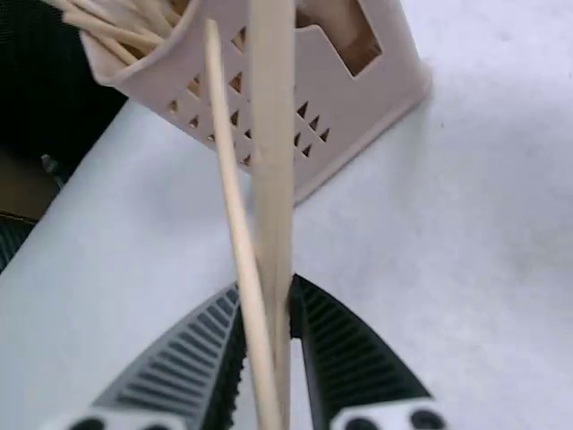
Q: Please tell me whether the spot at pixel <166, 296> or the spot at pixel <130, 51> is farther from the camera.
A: spot at pixel <166, 296>
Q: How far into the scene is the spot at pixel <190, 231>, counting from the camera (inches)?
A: 12.9
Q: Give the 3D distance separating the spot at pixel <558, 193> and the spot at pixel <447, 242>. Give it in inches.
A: 2.5
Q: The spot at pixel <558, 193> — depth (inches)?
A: 8.8
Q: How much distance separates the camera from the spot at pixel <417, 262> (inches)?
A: 9.8
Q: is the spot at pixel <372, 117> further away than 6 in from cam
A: yep
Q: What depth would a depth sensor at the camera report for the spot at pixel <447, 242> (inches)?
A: 9.6
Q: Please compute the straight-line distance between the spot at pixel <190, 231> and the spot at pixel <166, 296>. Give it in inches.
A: 2.2
